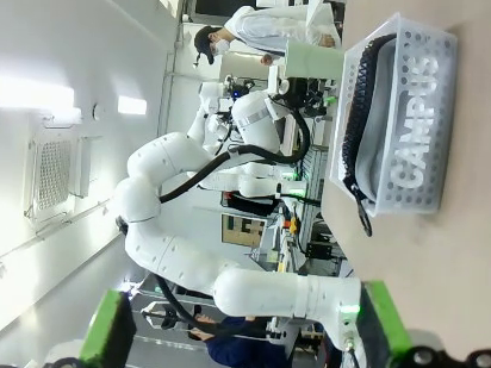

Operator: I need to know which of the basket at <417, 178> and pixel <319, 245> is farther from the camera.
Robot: pixel <319, 245>
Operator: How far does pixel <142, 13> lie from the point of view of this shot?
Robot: roughly 14.9 feet
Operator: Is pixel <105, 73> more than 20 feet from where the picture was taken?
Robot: nope
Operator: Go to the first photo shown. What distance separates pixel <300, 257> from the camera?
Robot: roughly 8.3 feet
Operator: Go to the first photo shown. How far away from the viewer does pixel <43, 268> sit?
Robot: roughly 9.9 feet
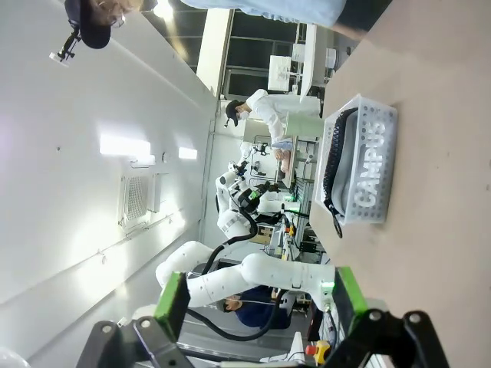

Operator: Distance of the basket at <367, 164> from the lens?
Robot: roughly 1.4 feet
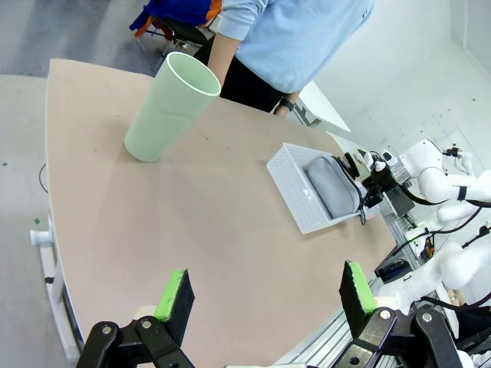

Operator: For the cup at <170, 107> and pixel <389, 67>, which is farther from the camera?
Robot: pixel <389, 67>
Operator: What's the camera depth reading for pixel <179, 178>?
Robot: roughly 1.5 feet
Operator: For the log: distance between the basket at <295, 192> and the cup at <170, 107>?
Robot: roughly 1.2 feet
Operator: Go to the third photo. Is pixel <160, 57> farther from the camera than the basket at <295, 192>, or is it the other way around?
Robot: pixel <160, 57>
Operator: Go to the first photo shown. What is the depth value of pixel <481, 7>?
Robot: roughly 1.2 feet
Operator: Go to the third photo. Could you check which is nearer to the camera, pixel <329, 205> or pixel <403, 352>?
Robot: pixel <403, 352>
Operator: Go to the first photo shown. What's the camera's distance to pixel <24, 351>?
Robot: roughly 9.0 feet
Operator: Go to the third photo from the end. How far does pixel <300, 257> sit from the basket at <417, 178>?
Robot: roughly 7.0 feet
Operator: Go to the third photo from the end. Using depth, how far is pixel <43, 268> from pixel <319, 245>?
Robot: roughly 6.7 feet
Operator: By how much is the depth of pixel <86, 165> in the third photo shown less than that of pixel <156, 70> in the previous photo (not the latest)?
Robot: 9.3 feet
